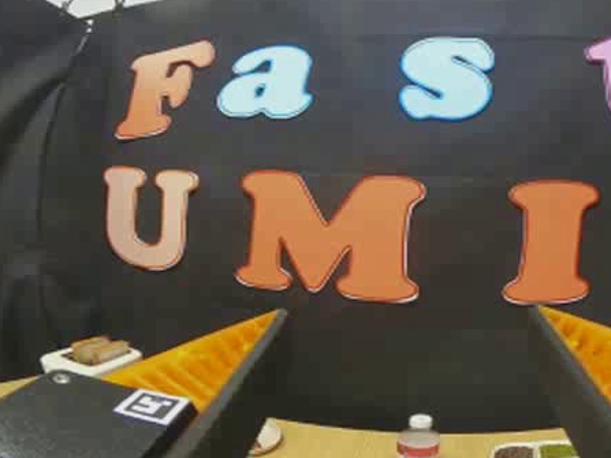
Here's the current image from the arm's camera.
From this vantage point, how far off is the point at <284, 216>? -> 888 millimetres.
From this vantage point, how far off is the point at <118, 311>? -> 1069 millimetres.
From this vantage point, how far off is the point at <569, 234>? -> 709 millimetres.
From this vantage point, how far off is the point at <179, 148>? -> 995 millimetres.
